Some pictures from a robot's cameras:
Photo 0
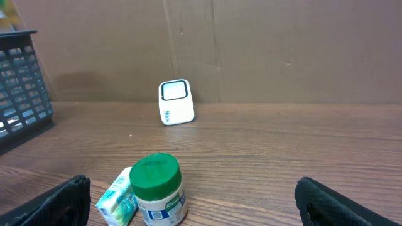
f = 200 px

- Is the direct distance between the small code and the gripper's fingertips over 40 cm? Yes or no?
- no
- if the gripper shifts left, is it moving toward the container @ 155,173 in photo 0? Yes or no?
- yes
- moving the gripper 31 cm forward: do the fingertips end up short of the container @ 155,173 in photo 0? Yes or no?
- no
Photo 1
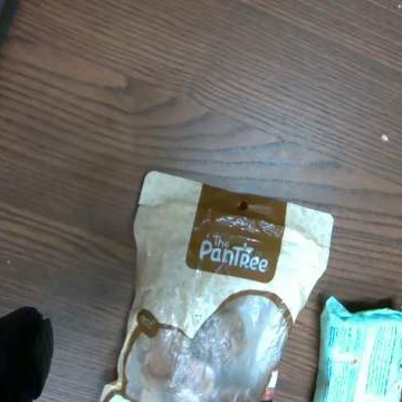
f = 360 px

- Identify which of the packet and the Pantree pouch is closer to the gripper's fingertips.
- the Pantree pouch
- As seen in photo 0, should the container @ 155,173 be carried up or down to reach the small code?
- down
